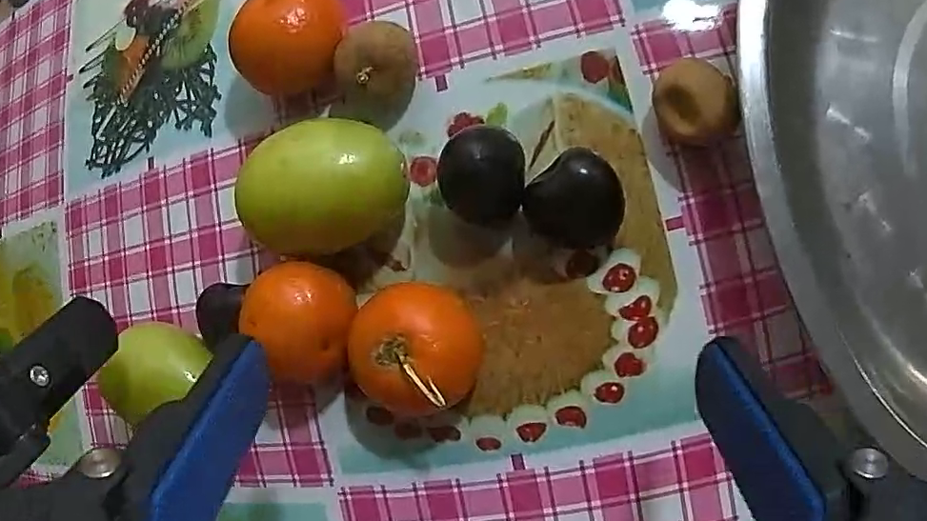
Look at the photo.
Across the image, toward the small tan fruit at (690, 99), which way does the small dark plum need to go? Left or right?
Right
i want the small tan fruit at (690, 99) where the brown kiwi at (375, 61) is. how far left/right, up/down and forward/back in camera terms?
Left 8.5 centimeters; up 1.4 centimeters; forward 2.1 centimeters
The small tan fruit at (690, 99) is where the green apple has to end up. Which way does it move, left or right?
Right
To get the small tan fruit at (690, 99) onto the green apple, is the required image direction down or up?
Down
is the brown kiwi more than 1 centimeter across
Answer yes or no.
Yes
